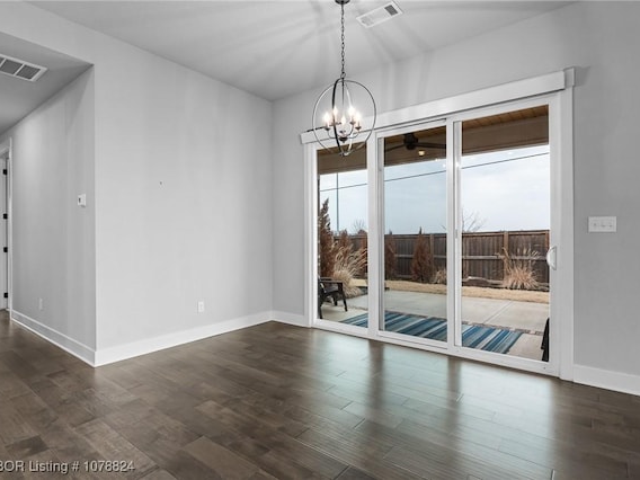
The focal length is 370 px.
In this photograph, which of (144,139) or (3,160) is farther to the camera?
(3,160)

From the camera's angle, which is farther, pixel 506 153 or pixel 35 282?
pixel 35 282

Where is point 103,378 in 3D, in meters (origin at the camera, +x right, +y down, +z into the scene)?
(-1.80, 1.15, 3.10)

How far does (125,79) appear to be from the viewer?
143 inches

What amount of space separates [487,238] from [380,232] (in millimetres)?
1135

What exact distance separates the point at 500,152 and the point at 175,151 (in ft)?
10.9

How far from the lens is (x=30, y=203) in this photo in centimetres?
464

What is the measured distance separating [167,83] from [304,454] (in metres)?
3.77

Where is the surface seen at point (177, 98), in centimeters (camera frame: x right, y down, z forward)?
(-156, -154, 407)

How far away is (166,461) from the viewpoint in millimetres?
1945

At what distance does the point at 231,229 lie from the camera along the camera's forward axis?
4.70 metres

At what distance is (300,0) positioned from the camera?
2.98m

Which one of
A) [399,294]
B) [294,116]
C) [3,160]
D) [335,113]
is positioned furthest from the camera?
[3,160]

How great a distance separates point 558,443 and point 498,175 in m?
2.30

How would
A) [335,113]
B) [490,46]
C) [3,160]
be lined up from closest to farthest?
1. [335,113]
2. [490,46]
3. [3,160]

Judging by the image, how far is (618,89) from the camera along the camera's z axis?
2.84 m

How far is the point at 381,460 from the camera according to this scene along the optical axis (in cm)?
195

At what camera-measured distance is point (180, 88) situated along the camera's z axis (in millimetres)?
4102

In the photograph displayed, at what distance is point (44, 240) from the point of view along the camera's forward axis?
4.32 m

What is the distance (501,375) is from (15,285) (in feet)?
19.8

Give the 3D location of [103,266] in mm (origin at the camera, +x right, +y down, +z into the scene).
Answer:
(-2011, 245, 3459)

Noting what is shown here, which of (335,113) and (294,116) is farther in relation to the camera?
(294,116)

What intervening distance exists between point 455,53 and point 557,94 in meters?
1.03
